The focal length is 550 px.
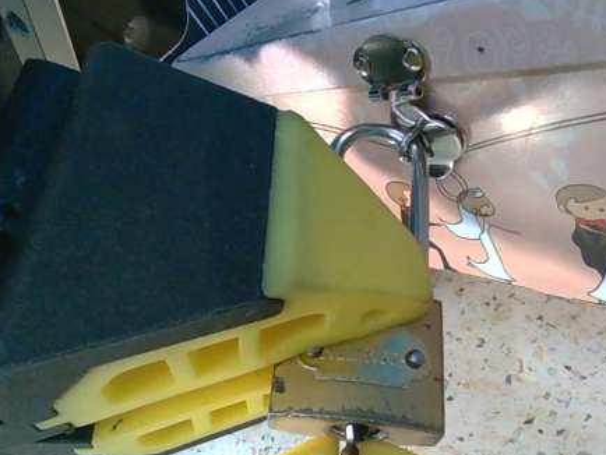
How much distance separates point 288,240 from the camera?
76 mm

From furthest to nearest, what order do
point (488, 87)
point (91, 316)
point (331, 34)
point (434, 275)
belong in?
point (434, 275) → point (331, 34) → point (488, 87) → point (91, 316)

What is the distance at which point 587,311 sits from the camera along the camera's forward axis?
6.19 inches

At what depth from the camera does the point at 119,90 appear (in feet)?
0.290

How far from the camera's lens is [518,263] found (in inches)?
6.03

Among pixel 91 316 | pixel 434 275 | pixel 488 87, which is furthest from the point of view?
pixel 434 275

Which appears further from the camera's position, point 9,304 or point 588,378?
point 588,378

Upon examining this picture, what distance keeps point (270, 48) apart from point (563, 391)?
124 mm

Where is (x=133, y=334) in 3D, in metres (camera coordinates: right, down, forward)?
(-0.020, 0.013, 0.066)

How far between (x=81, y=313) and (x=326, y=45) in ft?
0.305

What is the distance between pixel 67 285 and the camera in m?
0.069

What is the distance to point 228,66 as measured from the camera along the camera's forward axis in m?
0.171

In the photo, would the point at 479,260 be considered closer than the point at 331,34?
No

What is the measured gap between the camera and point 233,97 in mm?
90

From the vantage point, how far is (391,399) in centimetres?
8.7

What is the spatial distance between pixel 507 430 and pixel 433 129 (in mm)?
87

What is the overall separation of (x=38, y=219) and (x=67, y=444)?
4.0 centimetres

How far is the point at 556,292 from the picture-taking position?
15.4cm

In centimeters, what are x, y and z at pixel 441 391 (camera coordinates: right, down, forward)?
(2.4, 2.8, 9.0)

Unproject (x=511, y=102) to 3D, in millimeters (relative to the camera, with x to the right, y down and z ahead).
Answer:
(42, -25, 109)

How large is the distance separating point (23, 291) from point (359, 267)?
4.5 centimetres

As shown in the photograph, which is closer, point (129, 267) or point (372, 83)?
point (129, 267)
